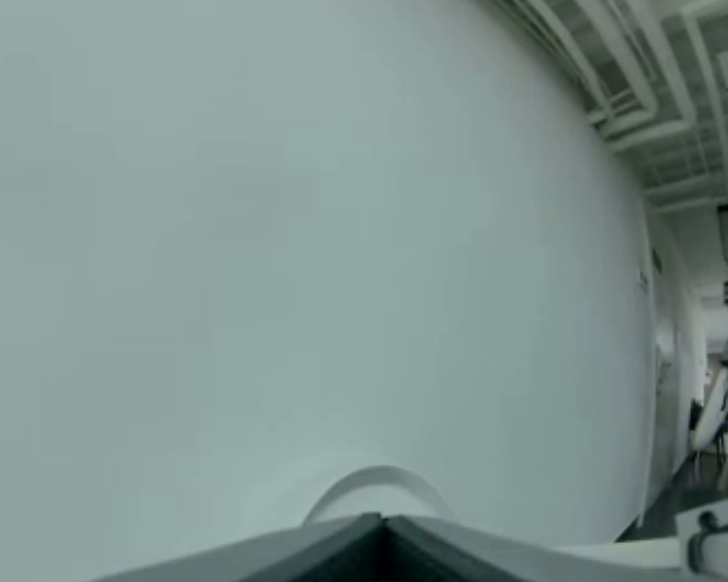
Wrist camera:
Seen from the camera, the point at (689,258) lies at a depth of 289 centimeters.
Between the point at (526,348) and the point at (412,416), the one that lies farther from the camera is the point at (526,348).
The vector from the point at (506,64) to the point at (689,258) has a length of 372 centimeters.
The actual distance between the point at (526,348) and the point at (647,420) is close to 153 centimeters.
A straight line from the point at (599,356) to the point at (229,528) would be 128 centimeters long.
